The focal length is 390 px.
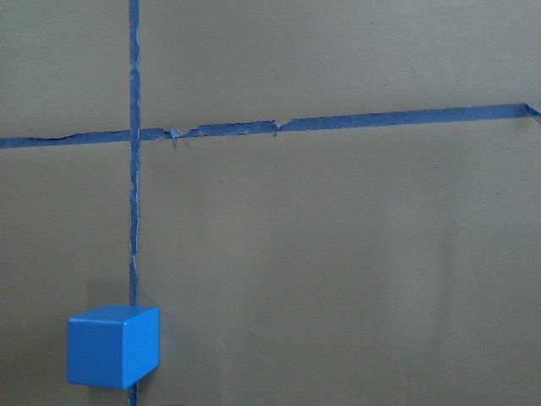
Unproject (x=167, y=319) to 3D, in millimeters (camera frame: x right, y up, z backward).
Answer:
(-87, -99, -328)

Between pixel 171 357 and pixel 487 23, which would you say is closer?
pixel 487 23

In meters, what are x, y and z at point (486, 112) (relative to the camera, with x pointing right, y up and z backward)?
(0.154, 0.064, -0.279)

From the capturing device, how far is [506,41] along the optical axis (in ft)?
0.912

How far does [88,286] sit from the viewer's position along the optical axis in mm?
345

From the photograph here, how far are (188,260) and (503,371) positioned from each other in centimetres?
24.7

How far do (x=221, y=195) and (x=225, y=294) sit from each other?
0.081m

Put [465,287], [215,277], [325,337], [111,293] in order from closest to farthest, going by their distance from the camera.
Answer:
[465,287], [325,337], [215,277], [111,293]

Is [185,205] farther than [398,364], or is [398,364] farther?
[185,205]

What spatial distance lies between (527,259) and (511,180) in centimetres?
5.6

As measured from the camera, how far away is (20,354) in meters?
0.359

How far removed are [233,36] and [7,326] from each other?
334 mm

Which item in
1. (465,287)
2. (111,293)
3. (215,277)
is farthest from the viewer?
(111,293)

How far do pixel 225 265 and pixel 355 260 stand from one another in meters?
0.104

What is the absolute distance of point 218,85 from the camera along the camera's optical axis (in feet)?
1.064

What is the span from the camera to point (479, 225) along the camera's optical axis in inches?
10.95

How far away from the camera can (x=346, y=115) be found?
30.1cm

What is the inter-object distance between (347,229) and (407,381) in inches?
4.67

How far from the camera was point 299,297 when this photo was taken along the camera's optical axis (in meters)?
0.304

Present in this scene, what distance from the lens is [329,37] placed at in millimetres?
306

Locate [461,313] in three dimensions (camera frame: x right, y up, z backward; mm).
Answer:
(135, -80, -279)

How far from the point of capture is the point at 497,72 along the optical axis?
27.9cm

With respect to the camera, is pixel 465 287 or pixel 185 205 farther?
pixel 185 205
